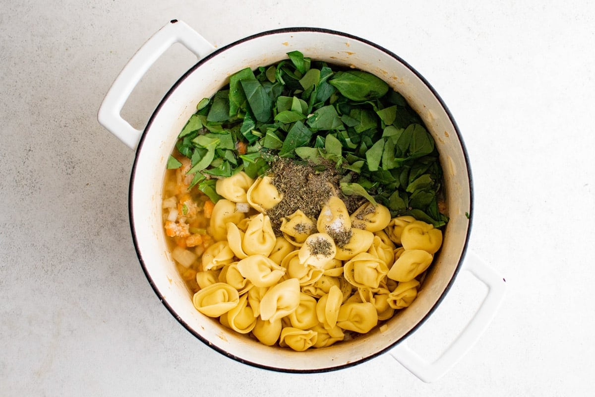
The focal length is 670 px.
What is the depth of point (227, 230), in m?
0.574
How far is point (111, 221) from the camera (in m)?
0.607
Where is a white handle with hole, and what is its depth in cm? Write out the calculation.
Location: (137, 73)
Edges: (105, 127), (186, 24)
Apparent size = √((186 − 105)² + (127 − 24)²) = 131 px
Physical size ≈ 9.5 cm
Depth = focal length × physical size / apparent size = 670 × 9.5 / 131 = 48.6 cm
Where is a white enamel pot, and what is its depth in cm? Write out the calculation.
Location: (211, 83)
Edges: (128, 65), (479, 336)
Apparent size = √((479 − 128)² + (336 − 65)²) = 443 px
Physical size ≈ 34.5 cm
Depth = focal length × physical size / apparent size = 670 × 34.5 / 443 = 52.2 cm
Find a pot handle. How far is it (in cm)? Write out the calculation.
Location: (465, 334)
Edges: (417, 376), (500, 275)
Apparent size = √((500 − 417)² + (376 − 275)²) = 131 px
Physical size ≈ 9.7 cm
Depth = focal length × physical size / apparent size = 670 × 9.7 / 131 = 49.6 cm
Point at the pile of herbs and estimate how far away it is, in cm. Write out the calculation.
Location: (315, 134)
Edges: (196, 113), (437, 156)
Apparent size = √((437 − 196)² + (156 − 113)²) = 245 px
Physical size ≈ 20.5 cm
Depth = focal length × physical size / apparent size = 670 × 20.5 / 245 = 56.1 cm
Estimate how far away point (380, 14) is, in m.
0.610
